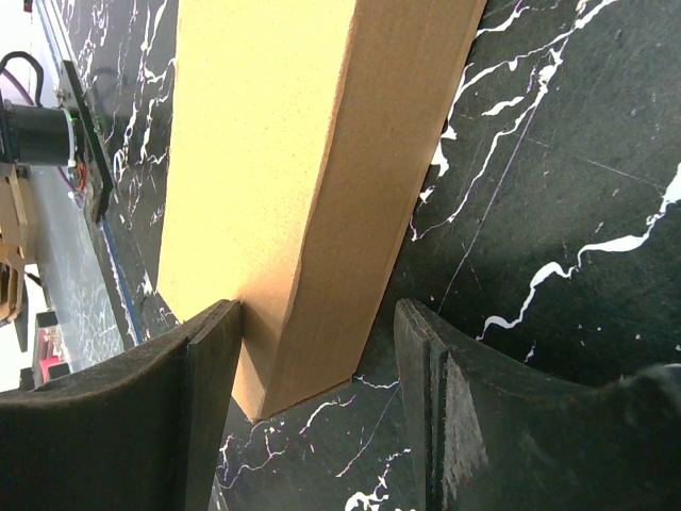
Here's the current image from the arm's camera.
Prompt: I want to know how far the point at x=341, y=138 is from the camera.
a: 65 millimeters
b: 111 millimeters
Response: b

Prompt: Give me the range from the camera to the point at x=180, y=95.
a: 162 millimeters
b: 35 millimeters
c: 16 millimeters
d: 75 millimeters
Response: a

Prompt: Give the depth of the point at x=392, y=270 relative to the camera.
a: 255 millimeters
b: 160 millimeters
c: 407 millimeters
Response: b

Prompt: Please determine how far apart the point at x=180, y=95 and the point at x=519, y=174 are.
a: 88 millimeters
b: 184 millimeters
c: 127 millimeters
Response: c

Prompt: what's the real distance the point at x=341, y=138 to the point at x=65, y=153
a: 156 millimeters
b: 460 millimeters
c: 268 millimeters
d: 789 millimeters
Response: b

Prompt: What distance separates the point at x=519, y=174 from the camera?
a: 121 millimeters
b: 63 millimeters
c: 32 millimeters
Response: a

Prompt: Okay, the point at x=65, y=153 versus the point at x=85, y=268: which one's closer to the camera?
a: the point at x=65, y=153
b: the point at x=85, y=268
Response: a

